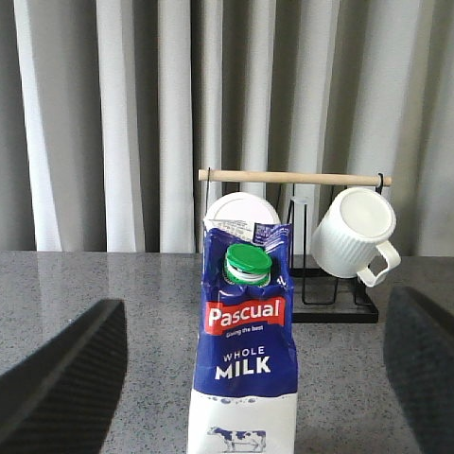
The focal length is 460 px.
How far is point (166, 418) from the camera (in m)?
0.424
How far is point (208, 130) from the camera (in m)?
0.699
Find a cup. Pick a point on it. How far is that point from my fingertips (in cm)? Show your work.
Where the fingertips would meet: pixel (264, 340), depth ≈ 11.6 cm
Cup: pixel (357, 226), depth ≈ 53.0 cm
Forward = object depth - fingertip depth = 53.0 - 11.6 = 41.4 cm
Right of the fingertips ≈ 10.4 cm
Down from the fingertips ≈ -1.2 cm
Total distance = sqrt(forward^2 + right^2 + down^2) = sqrt(41.4^2 + 10.4^2 + (-1.2)^2) = 42.7 cm
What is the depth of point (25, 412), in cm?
7.0
